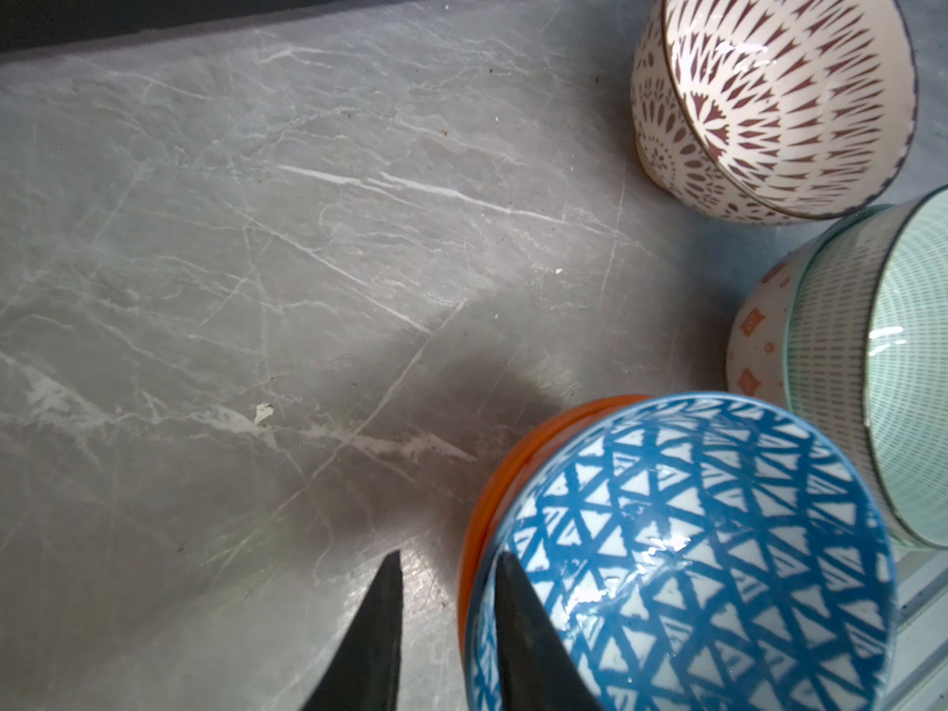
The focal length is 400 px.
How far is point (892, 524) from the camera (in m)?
0.127
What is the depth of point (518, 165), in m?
0.182
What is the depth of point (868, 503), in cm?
10.3
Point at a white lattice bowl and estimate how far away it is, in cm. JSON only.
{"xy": [909, 354], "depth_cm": 17.7}
